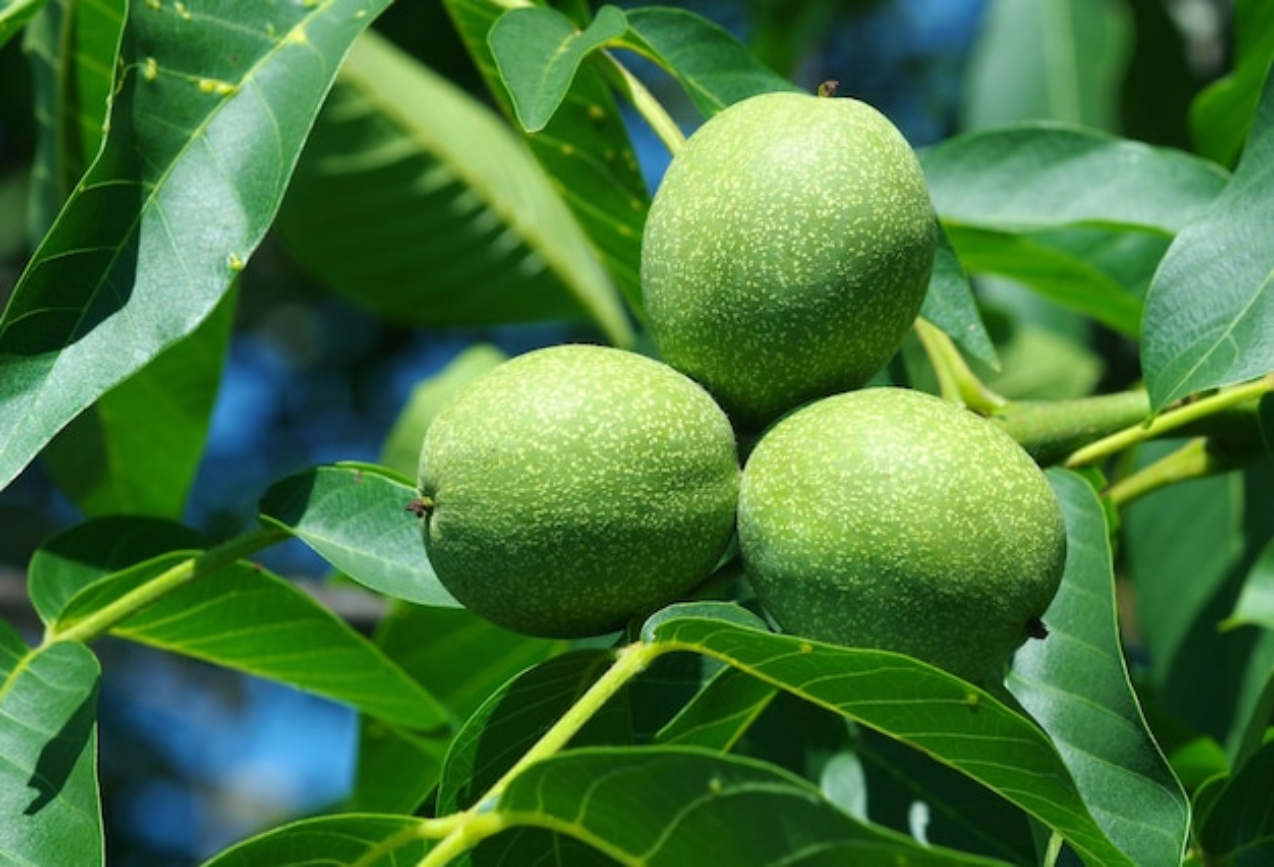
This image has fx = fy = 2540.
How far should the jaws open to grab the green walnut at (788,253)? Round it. 0.05 meters
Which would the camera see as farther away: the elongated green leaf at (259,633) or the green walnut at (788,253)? the elongated green leaf
